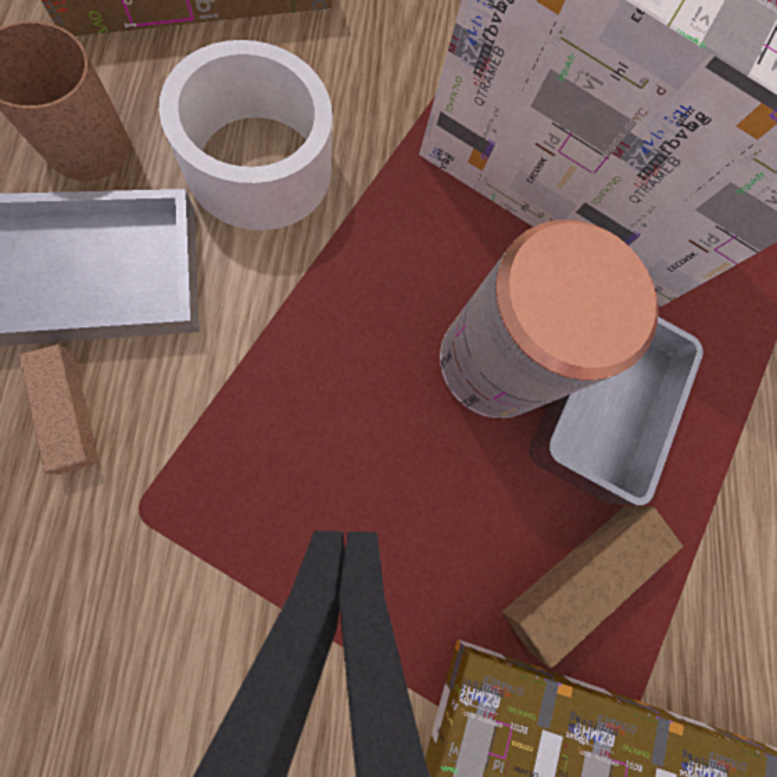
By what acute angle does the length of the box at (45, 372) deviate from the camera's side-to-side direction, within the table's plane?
71°
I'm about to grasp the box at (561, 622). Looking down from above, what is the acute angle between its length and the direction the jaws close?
36°
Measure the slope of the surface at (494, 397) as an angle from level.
90°
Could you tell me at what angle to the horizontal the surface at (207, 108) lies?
90°
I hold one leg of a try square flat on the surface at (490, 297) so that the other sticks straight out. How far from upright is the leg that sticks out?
89°
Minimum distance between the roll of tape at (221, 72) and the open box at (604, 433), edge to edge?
7.7 in
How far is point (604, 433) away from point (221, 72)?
12.8 in
